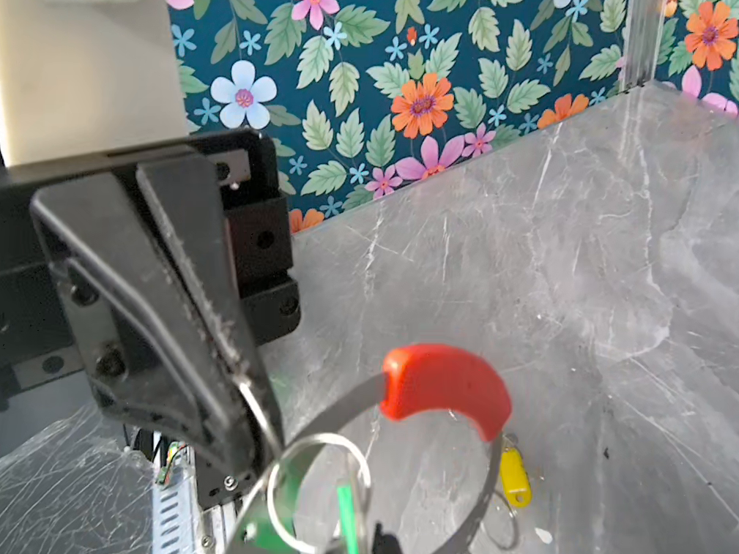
- Range to the spot at (51, 251), in inches? Round it.
- 4 inches
- Could you work out the distance between the yellow key @ (515, 475) and the spot at (324, 44), in inches? Round it.
- 22 inches
- Give me the depth of the green key @ (350, 517). Give it in inches. Round it.
- 4 inches
- Estimate the distance from the camera to the spot at (137, 406). Give it in inches. Round it.
- 5 inches
- Tell me the distance from the viewpoint to the yellow key @ (515, 475). Give it in inches. Round it.
- 16 inches
